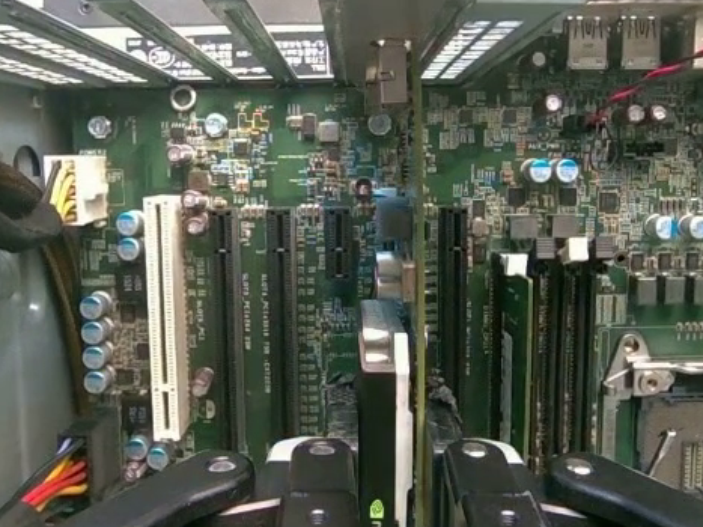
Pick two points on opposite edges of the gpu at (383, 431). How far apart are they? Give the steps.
Physical size ≈ 1.1 cm
Edge pixels: (358, 432), (411, 431)
Apparent size = √((411 − 358)² + (432 − 431)²) = 53 px
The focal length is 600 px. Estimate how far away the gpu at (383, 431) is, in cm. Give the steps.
Distance = focal length × physical size / apparent size = 600 × 1.1 / 53 = 12.5 cm
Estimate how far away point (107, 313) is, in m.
0.215
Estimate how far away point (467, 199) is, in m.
0.215
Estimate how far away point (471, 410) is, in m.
0.219
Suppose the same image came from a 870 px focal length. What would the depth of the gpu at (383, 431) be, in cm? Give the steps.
Distance = focal length × physical size / apparent size = 870 × 1.1 / 53 = 18.1 cm
